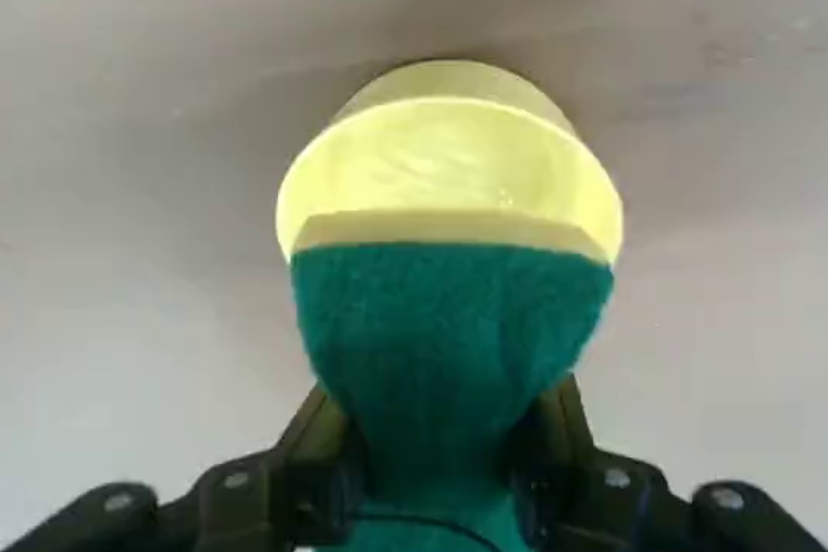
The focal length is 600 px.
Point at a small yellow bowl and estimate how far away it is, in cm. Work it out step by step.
Pixel: (448, 149)
Opposite edges: (296, 159), (598, 162)
Size in pixels = sqrt((598 - 296)^2 + (162 - 159)^2) = 302 px
Real size ≈ 9.3 cm
Depth = focal length * real size / size in pixels = 600 * 9.3 / 302 = 18.5 cm
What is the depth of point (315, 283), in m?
0.12
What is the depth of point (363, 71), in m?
0.21
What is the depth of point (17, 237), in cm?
26.3
